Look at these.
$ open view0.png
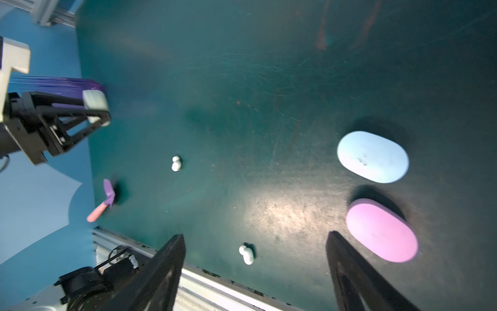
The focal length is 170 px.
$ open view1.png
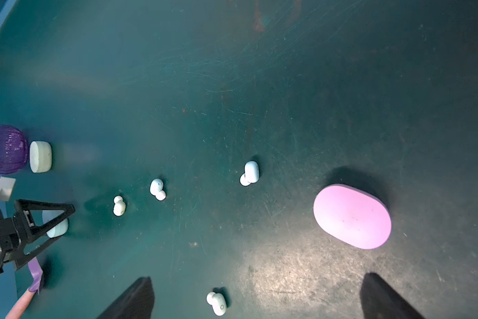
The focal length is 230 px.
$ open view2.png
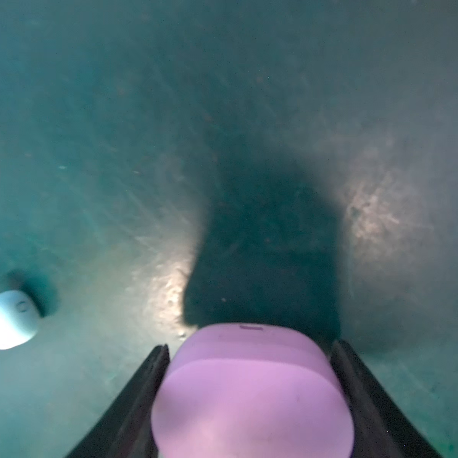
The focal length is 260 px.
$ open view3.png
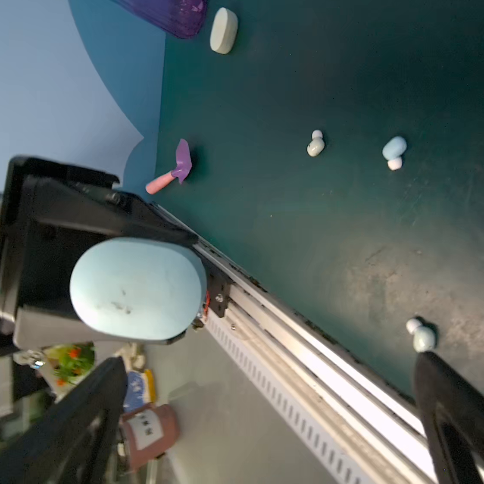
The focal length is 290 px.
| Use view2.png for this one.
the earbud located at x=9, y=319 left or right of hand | left |
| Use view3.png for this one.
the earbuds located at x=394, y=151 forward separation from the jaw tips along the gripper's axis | 19 centimetres |
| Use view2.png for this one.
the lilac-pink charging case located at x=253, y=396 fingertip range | 2 centimetres |
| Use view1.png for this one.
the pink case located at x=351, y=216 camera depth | 18 centimetres |
